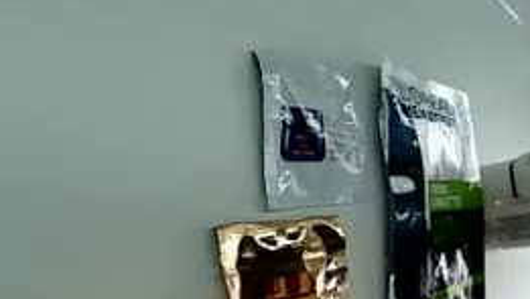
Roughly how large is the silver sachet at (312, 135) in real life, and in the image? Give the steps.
Actual span ≈ 6.5 cm
Edges: (307, 58), (317, 207)
Apparent span = √((317 − 307)² + (207 − 58)²) = 149 px
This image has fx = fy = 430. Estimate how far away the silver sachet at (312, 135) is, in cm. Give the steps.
Depth = focal length × actual span / apparent span = 430 × 6.5 / 149 = 18.8 cm
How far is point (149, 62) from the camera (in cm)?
13.6
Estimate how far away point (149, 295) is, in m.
0.119
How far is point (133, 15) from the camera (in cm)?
13.5
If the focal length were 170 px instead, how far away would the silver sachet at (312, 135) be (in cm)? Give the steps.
Depth = focal length × actual span / apparent span = 170 × 6.5 / 149 = 7.4 cm
